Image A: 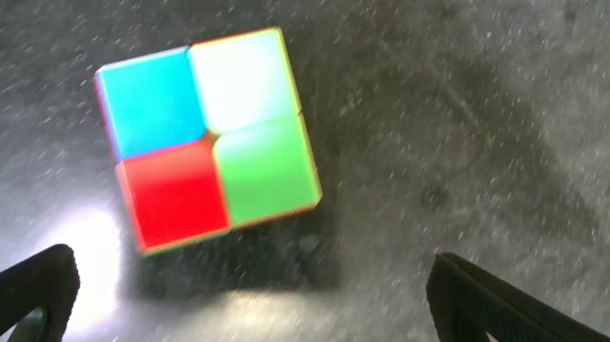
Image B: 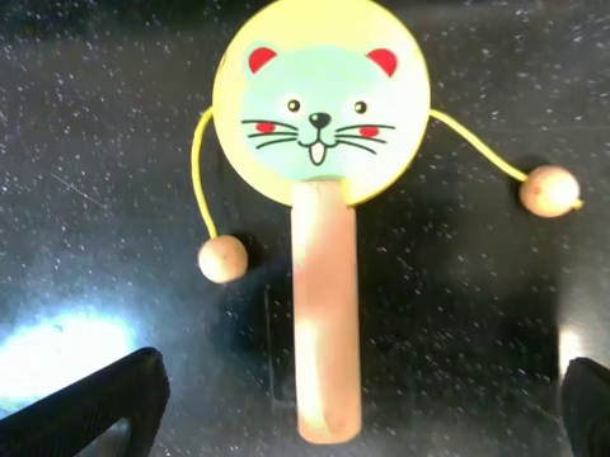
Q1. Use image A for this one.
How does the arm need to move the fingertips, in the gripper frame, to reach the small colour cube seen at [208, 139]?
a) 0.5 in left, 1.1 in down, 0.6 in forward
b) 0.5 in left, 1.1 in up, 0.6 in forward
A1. b

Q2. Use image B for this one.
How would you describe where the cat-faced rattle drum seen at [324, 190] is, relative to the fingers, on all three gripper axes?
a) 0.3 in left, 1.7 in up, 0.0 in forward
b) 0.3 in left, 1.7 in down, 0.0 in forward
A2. a

